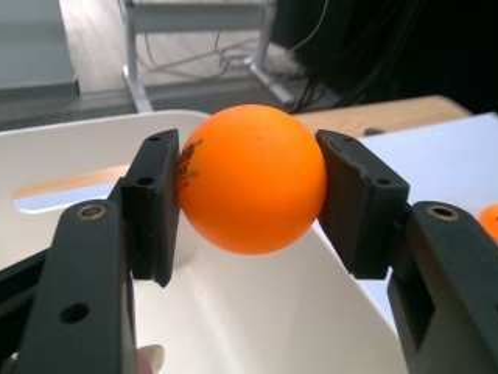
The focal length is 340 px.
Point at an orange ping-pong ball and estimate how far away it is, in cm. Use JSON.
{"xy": [251, 169], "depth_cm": 9.1}
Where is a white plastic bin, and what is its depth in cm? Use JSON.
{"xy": [273, 314], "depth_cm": 21.1}
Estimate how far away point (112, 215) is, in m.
0.07
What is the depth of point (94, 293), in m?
0.06
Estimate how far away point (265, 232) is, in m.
0.10
